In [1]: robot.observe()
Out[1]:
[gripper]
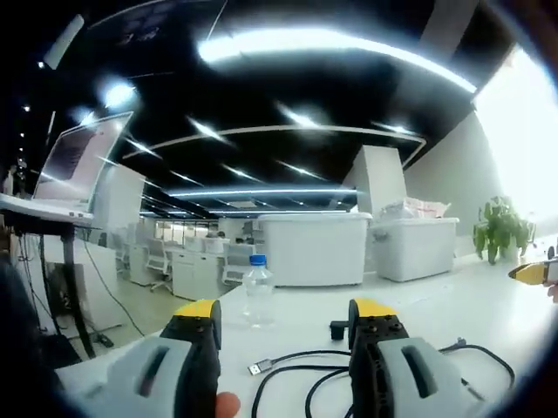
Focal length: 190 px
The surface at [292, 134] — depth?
approximately 3.17 m
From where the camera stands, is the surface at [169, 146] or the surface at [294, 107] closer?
the surface at [294, 107]
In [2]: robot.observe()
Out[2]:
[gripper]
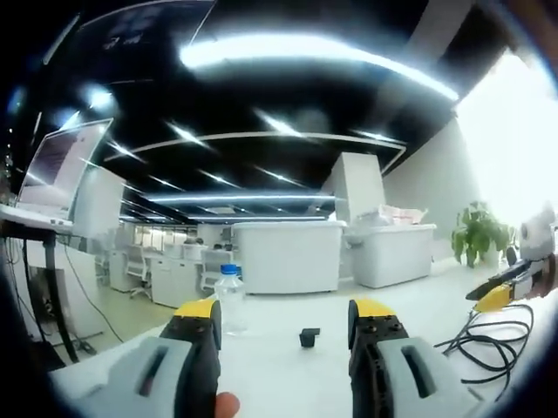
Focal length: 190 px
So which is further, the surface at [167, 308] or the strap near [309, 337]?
the surface at [167, 308]
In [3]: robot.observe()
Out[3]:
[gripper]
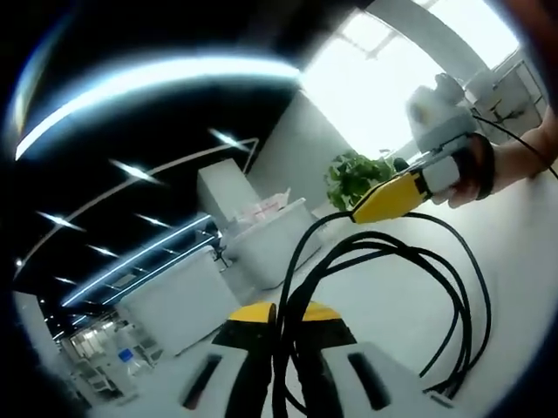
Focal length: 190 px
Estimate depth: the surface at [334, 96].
approximately 2.20 m
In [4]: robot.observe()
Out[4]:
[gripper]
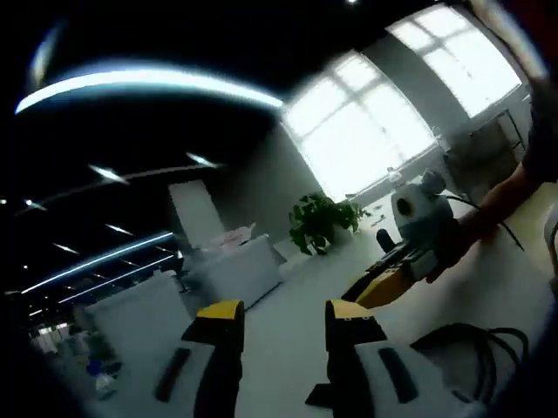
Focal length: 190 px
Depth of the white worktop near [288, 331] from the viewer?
approximately 0.35 m
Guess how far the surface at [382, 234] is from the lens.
approximately 0.27 m
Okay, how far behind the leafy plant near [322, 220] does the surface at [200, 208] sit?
approximately 1.97 m
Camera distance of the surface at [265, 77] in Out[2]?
approximately 1.90 m
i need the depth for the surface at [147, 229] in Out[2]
approximately 4.24 m
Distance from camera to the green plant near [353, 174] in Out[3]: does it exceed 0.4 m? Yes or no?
yes
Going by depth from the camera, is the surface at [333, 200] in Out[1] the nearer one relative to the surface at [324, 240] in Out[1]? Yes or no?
no
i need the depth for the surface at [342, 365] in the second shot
approximately 0.18 m
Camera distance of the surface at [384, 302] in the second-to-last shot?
approximately 0.21 m
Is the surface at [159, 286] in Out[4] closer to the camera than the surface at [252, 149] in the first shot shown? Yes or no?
yes
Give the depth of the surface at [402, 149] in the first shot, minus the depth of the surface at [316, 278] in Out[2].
2.31 m
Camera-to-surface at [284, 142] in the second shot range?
approximately 3.20 m
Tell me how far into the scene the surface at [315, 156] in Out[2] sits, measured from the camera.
approximately 3.56 m
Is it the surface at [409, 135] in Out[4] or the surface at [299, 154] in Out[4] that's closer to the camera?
the surface at [409, 135] in Out[4]
